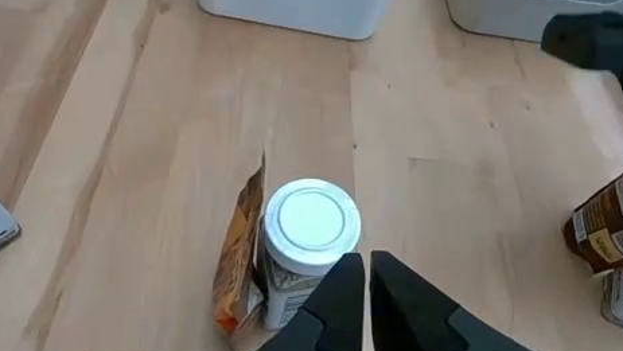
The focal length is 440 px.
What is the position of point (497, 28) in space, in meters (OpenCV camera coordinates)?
(0.201, -0.158, 0.470)

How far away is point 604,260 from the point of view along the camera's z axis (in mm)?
310

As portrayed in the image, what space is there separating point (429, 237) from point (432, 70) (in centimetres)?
18.9

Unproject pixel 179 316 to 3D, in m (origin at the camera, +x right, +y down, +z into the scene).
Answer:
(-0.081, 0.087, 0.267)

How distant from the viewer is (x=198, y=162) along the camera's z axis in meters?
0.33

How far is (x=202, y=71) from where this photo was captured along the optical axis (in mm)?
389

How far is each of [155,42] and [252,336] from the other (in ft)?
0.92

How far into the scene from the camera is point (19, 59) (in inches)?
14.49

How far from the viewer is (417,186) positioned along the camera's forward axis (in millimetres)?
349

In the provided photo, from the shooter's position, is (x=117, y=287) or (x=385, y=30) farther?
(x=385, y=30)

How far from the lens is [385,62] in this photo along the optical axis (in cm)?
43.0

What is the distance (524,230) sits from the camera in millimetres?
339

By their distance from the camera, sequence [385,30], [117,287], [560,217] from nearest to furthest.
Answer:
[117,287], [560,217], [385,30]

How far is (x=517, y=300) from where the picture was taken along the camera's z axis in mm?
303

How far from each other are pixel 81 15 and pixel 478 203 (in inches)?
15.34

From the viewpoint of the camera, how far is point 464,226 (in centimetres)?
33.3

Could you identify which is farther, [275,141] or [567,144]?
[567,144]

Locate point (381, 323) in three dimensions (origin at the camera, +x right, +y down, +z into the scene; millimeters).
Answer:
(14, 30, 86)

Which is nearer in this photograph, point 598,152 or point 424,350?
point 424,350

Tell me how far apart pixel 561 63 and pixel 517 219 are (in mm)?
229

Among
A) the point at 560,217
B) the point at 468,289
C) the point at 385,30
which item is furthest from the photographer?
the point at 385,30

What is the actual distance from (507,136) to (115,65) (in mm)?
353

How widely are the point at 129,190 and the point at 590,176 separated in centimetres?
38.4
